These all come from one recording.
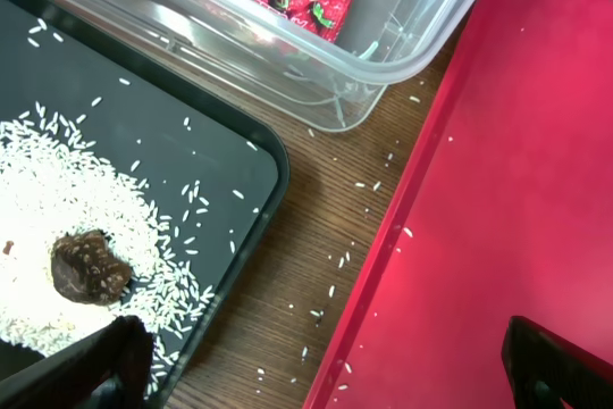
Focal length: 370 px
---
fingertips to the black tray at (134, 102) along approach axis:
13.9 centimeters
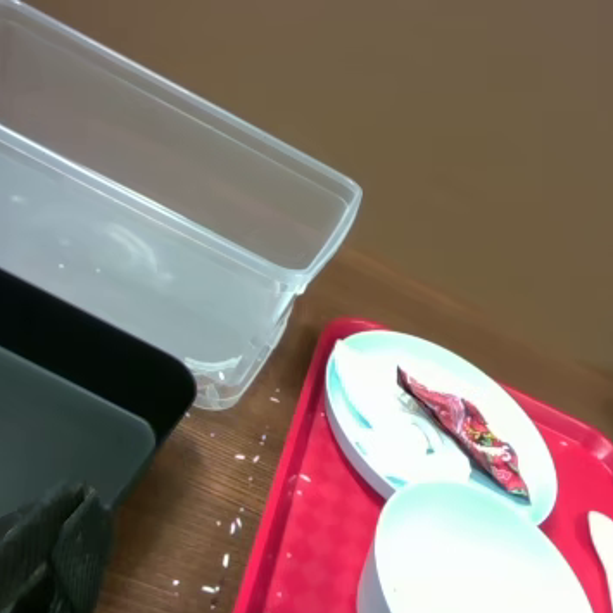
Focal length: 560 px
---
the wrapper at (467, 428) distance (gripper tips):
31.5 centimeters
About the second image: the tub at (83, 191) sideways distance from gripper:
14.8 centimeters to the left
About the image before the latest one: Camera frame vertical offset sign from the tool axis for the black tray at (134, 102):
Up
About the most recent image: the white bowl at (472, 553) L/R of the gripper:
Right
